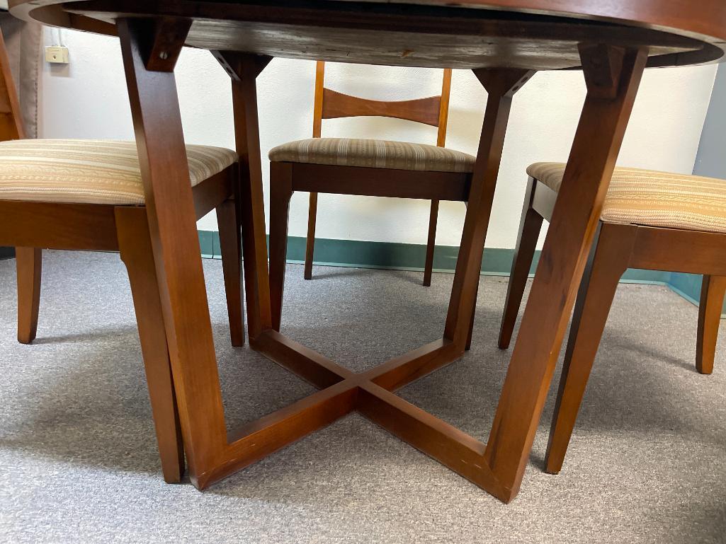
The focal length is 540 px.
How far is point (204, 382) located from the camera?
832 millimetres

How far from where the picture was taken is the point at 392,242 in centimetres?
215

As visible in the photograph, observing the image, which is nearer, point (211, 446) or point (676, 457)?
point (211, 446)

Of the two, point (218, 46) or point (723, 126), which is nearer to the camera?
point (218, 46)

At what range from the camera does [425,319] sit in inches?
65.4

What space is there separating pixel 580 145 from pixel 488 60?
1.27 feet

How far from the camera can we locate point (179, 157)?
0.73 m

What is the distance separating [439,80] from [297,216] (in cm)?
74

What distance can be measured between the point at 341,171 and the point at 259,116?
0.89m

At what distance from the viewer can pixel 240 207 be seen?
1248mm

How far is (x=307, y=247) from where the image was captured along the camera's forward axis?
75.6 inches

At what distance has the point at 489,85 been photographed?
1.23 m

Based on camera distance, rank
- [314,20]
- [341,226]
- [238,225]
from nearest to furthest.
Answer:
[314,20], [238,225], [341,226]

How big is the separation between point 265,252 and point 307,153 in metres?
0.26

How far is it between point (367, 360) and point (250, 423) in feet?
1.45

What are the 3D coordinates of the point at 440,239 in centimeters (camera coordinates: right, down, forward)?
(31, -13, 217)

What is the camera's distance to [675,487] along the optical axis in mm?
951

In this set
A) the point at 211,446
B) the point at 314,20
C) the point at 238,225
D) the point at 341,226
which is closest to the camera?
the point at 314,20

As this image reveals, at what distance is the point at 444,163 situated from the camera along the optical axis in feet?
4.33

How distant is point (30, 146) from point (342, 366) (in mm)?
772

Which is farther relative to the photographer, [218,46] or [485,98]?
[485,98]

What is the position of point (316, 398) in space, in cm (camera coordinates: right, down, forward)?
(-9, 25, 105)

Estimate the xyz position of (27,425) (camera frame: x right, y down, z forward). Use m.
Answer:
(-0.62, 0.29, 1.00)
